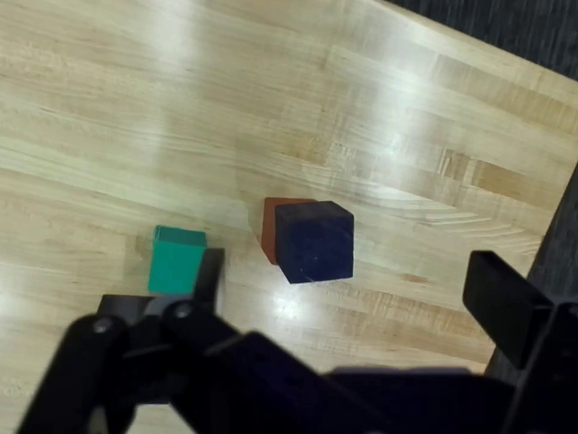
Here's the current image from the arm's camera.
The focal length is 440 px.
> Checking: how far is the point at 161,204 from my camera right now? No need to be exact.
Looks like 39 centimeters.
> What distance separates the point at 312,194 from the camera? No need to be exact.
About 42 centimeters from the camera.
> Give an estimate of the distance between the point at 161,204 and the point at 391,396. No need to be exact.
About 33 centimeters, straight-line.
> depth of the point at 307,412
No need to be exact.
I'd estimate 7 centimeters.
